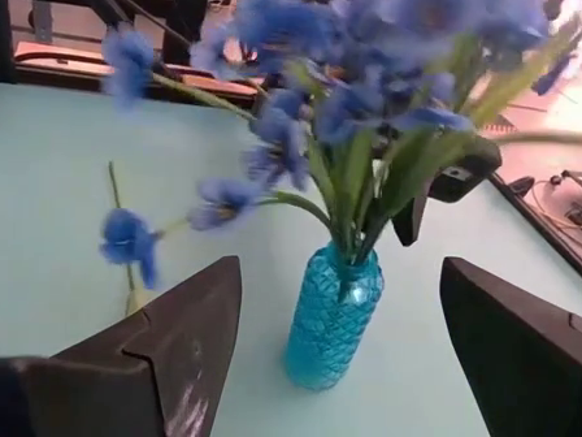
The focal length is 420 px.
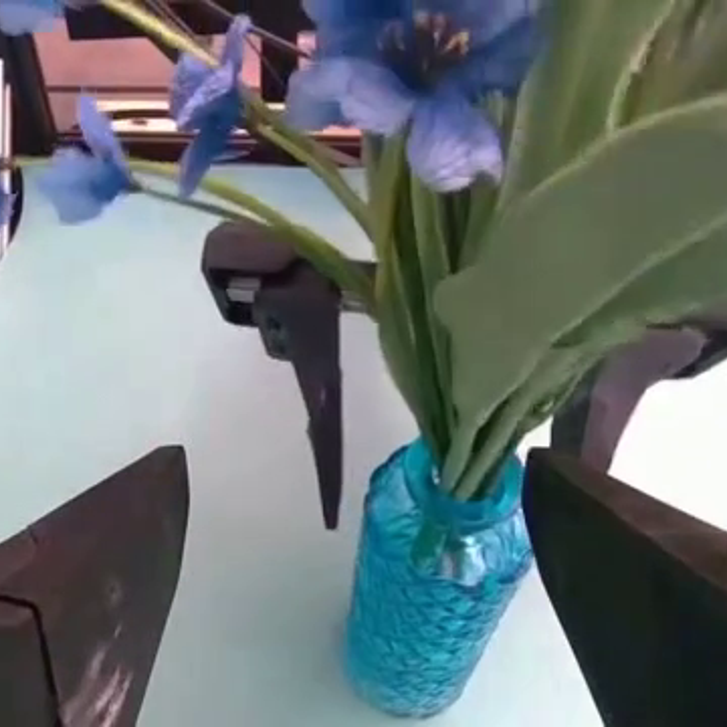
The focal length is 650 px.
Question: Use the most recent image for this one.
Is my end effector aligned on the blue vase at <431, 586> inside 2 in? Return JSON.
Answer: {"answer": false}

